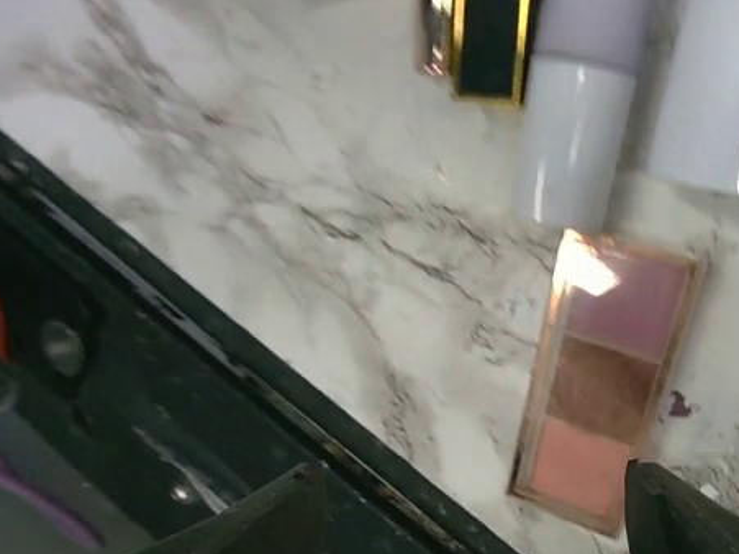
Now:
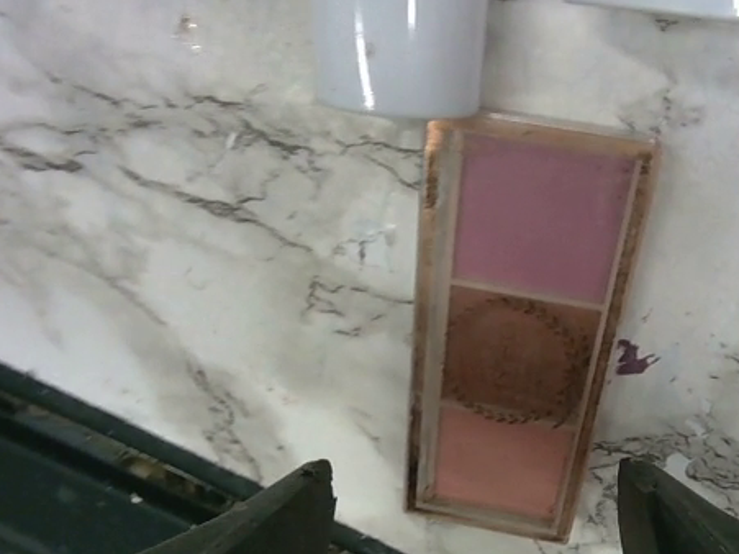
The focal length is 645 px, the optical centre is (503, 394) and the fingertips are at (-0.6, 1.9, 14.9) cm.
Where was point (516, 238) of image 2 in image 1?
[609, 309]
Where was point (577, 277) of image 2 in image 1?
[645, 340]
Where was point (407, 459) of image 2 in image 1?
[514, 456]
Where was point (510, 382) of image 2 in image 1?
[593, 408]
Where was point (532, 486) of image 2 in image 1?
[598, 489]
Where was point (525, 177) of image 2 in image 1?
[619, 272]
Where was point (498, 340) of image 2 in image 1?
[589, 377]
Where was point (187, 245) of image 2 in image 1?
[407, 291]
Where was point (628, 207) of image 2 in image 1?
[680, 298]
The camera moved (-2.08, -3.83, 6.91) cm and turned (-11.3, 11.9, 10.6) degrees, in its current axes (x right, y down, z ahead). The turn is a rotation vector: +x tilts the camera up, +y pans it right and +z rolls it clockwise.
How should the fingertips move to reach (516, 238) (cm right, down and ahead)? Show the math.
Same point in image 1: (609, 309)
Lens distortion: small
Without the rotation = (609, 309) rotated by (11.3, -11.9, -10.6) degrees = (446, 170)
Shift in x = 446 - 516 = -70 px
Pixels from centre = 446 - 503 = -57 px
Depth = (focal length * move right - pixels from centre * move ahead) / shift = (645 * (-2.08) - (-57) * 6.91) / (-70) = (-1341.6 - (-393.87)) / (-70) = -947.73 / (-70) = 13.5 cm
Right of the camera = (x - centre x) * depth / focal length = (516 - 503) * 13.5 / 645 = 0.3 cm
Down from the camera = (y - centre y) * depth / focal length = (238 - 394) * 13.5 / 645 = -3.3 cm
From the fingertips = (right, down, depth) - fingertips = (0.3, -3.3, 13.5) - (-0.6, 1.9, 14.9) = (0.9, -5.2, -1.4) cm
Would the fingertips close on that exact spot? no
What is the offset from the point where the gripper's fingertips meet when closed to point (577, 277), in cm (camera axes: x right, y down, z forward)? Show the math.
Same point in image 1: (645, 340)
Lens distortion: small
Without the rotation = (645, 340) rotated by (11.3, -11.9, -10.6) degrees = (488, 197)
Shift in x = 488 - 577 = -89 px
Pixels from centre = 488 - 503 = -15 px
Depth = (focal length * move right - pixels from centre * move ahead) / shift = (645 * (-2.08) - (-15) * 6.91) / (-89) = (-1341.6 - (-103.65)) / (-89) = -1237.95 / (-89) = 13.9 cm
Right of the camera = (x - centre x) * depth / focal length = (577 - 503) * 13.9 / 645 = 1.6 cm
Down from the camera = (y - centre y) * depth / focal length = (277 - 394) * 13.9 / 645 = -2.5 cm
From the fingertips = (right, down, depth) - fingertips = (1.6, -2.5, 13.9) - (-0.6, 1.9, 14.9) = (2.2, -4.4, -1.0) cm
Would the fingertips close on that exact spot? no
